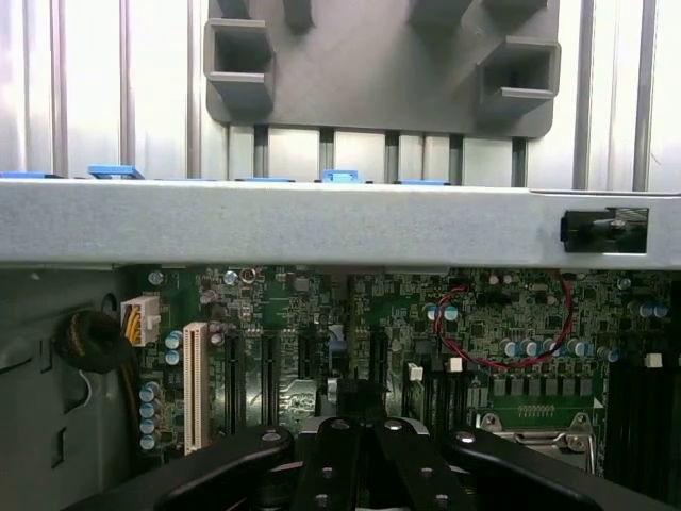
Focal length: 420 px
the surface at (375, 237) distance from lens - 8.7 centimeters.
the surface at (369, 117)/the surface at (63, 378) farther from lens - The surface at (369, 117).
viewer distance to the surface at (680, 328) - 24.7 centimeters.
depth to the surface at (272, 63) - 24.2 centimeters.
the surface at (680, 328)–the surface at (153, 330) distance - 30.5 centimeters.
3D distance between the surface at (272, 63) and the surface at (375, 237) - 19.5 centimeters.
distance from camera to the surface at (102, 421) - 21.2 centimeters.
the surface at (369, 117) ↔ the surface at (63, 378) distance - 20.7 centimeters.
